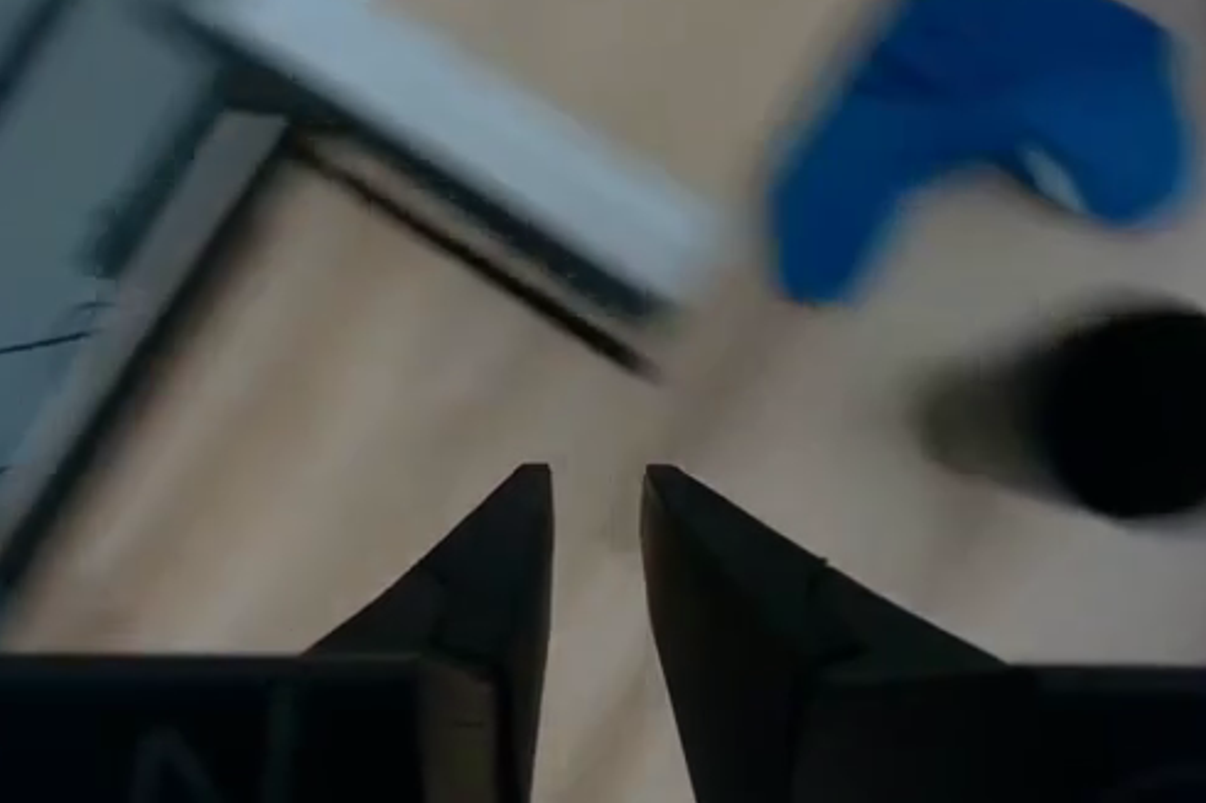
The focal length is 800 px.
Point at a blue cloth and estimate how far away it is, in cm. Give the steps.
Pixel: (1015, 72)
Edge pixels: (811, 136), (1170, 43)
Apparent span = √((1170 − 811)² + (136 − 43)²) = 371 px
Actual span ≈ 17.8 cm
Depth = focal length × actual span / apparent span = 800 × 17.8 / 371 = 38.4 cm
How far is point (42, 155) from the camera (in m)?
1.303
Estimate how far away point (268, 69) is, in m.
0.273
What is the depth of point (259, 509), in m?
0.422
